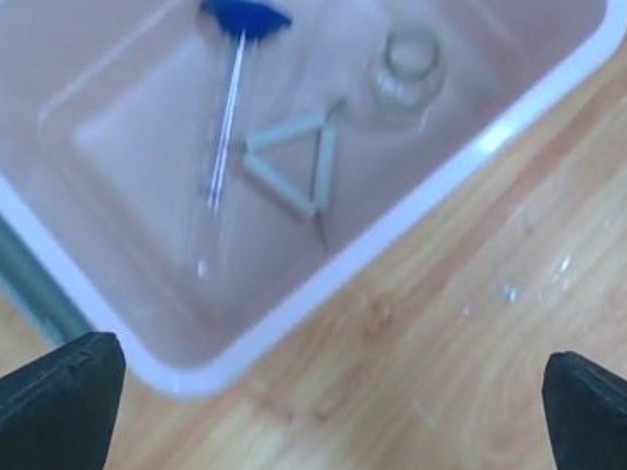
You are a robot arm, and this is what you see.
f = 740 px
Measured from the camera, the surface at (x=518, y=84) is 47.3 cm away.
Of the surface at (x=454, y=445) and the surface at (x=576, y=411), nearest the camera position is the surface at (x=576, y=411).
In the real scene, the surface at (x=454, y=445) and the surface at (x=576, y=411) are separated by 35.3 cm, point to point.
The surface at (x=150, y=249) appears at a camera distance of 47.5 cm.
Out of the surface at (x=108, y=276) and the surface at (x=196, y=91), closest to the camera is the surface at (x=108, y=276).
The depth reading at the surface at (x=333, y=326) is 47.1 cm.
